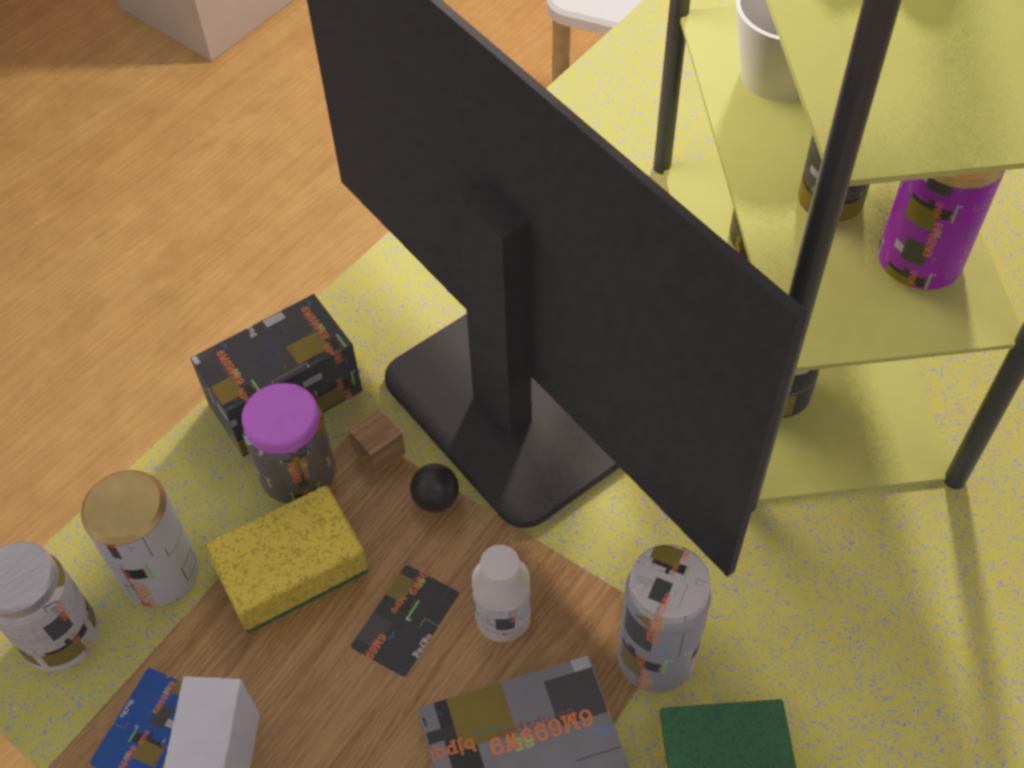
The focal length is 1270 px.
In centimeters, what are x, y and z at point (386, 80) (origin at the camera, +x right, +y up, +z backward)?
(-9.9, 23.9, -100.2)

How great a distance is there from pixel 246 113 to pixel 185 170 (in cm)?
17.6

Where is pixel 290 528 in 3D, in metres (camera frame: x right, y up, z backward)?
(-0.184, -0.120, -1.058)

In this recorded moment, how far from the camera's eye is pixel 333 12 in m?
1.02

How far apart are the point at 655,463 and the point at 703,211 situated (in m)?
0.41

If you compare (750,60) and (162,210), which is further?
(162,210)

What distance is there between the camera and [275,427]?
104.4 centimetres

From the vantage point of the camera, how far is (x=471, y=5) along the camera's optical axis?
2.60 meters

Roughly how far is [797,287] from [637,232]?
0.12m

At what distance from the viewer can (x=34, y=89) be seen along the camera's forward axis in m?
2.49

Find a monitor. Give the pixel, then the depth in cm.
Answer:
(554, 283), 95.1 cm

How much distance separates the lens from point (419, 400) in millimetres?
1164

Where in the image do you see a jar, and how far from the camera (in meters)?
(43, 608), 0.959 meters

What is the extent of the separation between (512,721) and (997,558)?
43.6cm

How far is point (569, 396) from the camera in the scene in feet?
3.44

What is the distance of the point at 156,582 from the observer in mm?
1028

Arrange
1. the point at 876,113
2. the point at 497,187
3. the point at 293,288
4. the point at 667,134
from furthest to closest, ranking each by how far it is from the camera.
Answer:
1. the point at 293,288
2. the point at 667,134
3. the point at 497,187
4. the point at 876,113

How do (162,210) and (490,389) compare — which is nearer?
(490,389)

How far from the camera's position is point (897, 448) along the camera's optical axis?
3.716 feet
